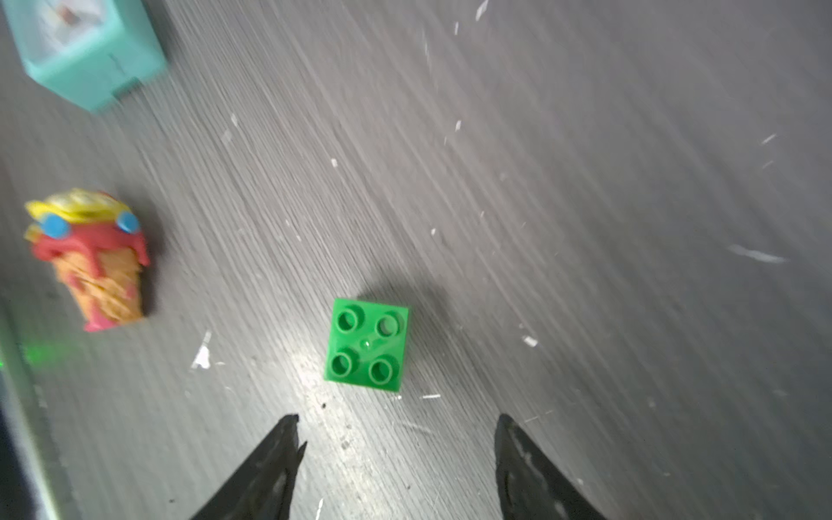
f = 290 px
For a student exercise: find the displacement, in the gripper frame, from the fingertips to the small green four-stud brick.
1.5 cm to the left, 0.8 cm up and 2.8 cm forward in the gripper frame.

